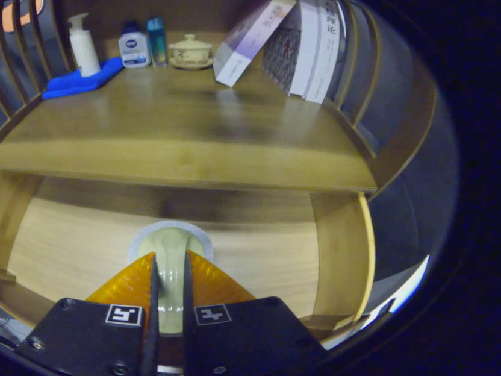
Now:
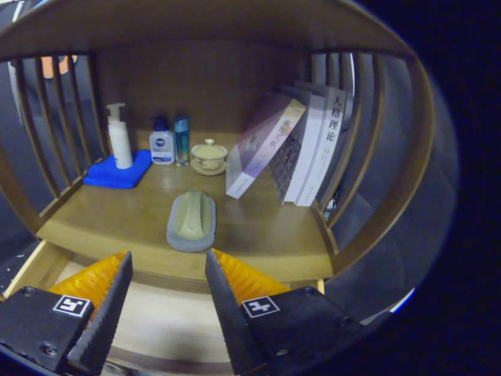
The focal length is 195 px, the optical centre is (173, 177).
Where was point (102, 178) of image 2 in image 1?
[63, 87]
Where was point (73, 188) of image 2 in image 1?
[30, 106]
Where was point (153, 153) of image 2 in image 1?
[124, 57]
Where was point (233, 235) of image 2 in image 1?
[236, 121]
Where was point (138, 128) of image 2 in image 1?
[107, 38]
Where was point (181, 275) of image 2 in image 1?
[166, 172]
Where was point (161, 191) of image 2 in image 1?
[135, 88]
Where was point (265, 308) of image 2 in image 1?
on the gripper
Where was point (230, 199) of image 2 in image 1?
[221, 87]
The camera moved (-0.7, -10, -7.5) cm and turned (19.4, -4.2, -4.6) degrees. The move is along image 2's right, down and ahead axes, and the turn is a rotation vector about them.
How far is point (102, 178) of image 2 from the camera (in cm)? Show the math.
Same point in image 1: (63, 87)
Lens distortion: too large to triangulate
Depth ≈ 42.1 cm
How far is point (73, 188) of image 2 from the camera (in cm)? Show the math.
Same point in image 1: (30, 106)
Lens distortion: too large to triangulate
Depth ≈ 39.4 cm
